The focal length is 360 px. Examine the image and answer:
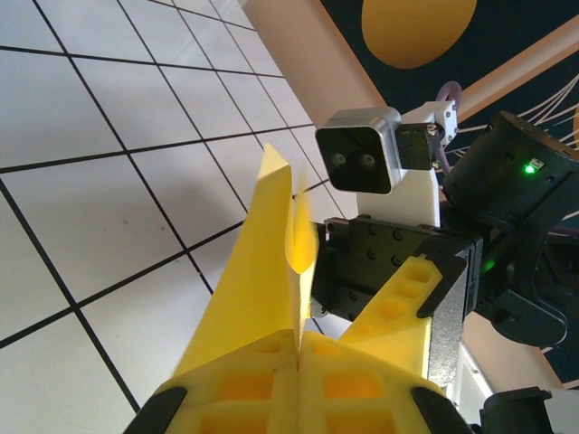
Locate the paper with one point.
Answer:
(258,272)

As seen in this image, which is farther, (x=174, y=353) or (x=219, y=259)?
(x=219, y=259)

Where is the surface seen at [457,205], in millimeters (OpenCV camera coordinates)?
(104, -8, 218)

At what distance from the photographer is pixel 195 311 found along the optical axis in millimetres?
286

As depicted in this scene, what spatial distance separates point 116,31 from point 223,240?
0.24 meters

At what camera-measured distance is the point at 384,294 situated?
155 mm

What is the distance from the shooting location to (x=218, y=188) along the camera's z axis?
373mm

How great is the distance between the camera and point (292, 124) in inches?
22.64

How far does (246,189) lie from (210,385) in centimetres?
34.9

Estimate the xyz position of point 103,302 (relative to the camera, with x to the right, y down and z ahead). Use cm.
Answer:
(-12.3, 5.6, 23.7)

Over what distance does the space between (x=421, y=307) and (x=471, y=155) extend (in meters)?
0.12

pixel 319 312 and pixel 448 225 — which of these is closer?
pixel 448 225

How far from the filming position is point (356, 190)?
0.663 feet

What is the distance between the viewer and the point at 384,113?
0.18 m

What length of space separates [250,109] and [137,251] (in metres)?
0.29

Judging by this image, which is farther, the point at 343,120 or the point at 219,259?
the point at 219,259

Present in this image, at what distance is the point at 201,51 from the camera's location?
18.61 inches

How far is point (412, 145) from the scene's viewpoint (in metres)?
0.18
